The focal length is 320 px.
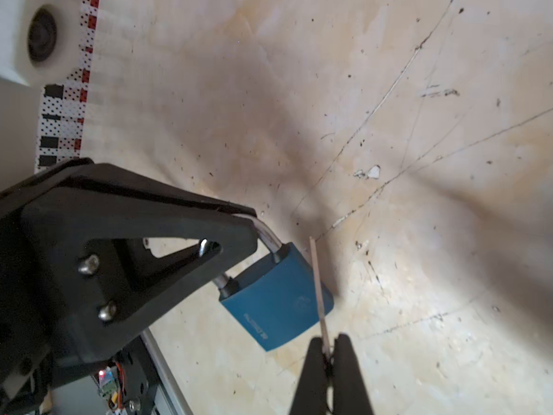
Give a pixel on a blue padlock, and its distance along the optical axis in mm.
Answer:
(277, 300), 155 mm

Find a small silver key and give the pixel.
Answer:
[309,290]

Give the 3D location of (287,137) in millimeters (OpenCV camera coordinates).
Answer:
(8, -41, 191)

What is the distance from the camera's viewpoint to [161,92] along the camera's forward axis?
32.0 cm

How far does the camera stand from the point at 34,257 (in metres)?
0.128

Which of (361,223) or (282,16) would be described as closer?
(361,223)

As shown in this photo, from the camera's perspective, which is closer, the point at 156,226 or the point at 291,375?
the point at 156,226

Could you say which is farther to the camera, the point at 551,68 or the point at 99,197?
the point at 99,197

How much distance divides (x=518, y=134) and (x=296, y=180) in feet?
0.377

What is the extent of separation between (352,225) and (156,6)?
29.9 centimetres

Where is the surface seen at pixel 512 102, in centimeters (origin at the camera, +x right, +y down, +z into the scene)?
(8.7, -3.6, 10.2)

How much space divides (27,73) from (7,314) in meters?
0.077

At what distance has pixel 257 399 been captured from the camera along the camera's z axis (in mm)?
226

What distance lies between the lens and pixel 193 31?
0.270 meters

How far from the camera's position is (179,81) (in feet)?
0.955

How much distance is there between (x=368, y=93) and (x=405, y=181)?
0.148 feet

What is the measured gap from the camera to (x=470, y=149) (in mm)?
114

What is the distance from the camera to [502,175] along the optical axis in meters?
0.106

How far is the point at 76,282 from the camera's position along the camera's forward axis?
135mm
